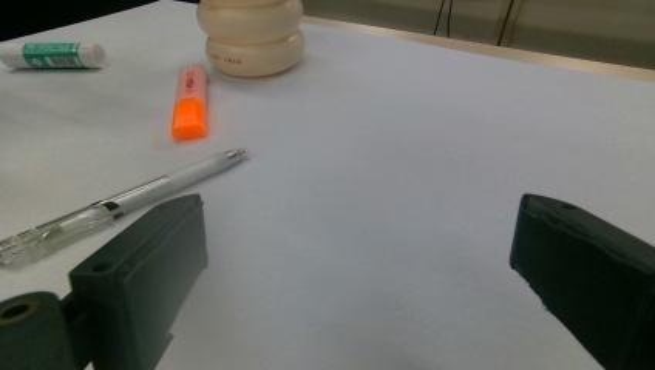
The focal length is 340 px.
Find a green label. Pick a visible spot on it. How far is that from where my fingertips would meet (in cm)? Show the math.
Where the fingertips would meet: at (353, 204), depth ≈ 11.2 cm
Green label: at (51, 54), depth ≈ 34.4 cm
Ahead = object depth - fingertip depth = 34.4 - 11.2 = 23.2 cm
Right of the fingertips ≈ -29.3 cm
Down from the fingertips ≈ -14.1 cm
Total distance = √(ahead² + right² + down²) = √(23.2² + (-29.3)² + (-14.1)²) = 39.9 cm
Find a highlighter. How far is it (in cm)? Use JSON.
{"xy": [190, 100], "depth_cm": 26.8}
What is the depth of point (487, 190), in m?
0.202
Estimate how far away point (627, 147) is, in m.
0.233
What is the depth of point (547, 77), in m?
0.319
